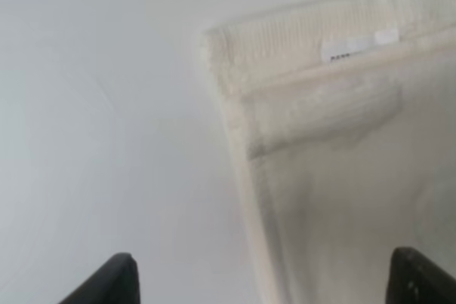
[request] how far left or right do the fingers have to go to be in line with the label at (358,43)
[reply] right by 3.8 centimetres
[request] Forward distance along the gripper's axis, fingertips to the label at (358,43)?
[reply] approximately 6.9 centimetres
